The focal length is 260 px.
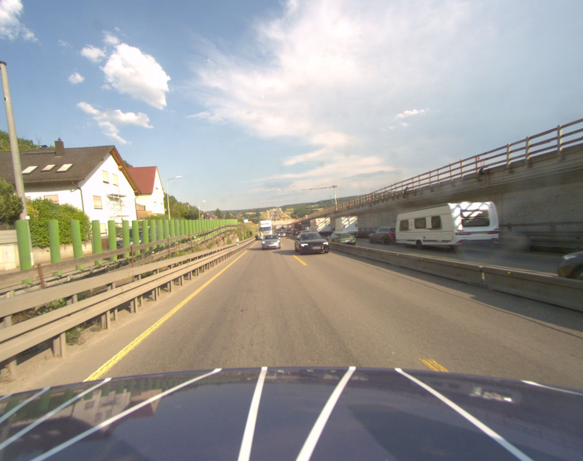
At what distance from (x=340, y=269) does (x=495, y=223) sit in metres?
8.52

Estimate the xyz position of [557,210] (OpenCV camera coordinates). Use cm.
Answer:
(1452, -105, 1614)

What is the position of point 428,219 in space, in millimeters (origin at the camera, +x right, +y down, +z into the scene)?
(7717, -590, 15962)

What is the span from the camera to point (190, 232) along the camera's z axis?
46.5ft

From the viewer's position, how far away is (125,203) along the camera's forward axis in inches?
1155

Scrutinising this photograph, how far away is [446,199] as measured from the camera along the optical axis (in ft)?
79.3

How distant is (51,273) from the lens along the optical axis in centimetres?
406

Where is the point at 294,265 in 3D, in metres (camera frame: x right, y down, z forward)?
(0.06, 1.75, 12.75)

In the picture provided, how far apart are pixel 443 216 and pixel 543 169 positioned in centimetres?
613

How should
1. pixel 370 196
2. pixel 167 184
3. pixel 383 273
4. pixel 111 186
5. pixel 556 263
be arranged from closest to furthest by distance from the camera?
pixel 383 273
pixel 556 263
pixel 111 186
pixel 167 184
pixel 370 196

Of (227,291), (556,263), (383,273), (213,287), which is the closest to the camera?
(227,291)

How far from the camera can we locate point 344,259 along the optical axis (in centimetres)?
1447

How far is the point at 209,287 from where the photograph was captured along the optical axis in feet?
27.2

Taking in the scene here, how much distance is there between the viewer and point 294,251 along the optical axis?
69.4 feet

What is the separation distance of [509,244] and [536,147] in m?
5.85

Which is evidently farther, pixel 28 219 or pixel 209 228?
pixel 209 228

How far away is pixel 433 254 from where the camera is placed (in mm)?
15253

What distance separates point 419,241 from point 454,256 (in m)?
3.04

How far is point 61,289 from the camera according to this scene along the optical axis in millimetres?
5247

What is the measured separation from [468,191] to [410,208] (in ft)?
32.4

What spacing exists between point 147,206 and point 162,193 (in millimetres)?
7184

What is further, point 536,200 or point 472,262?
point 536,200

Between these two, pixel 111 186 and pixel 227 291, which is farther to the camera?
pixel 111 186
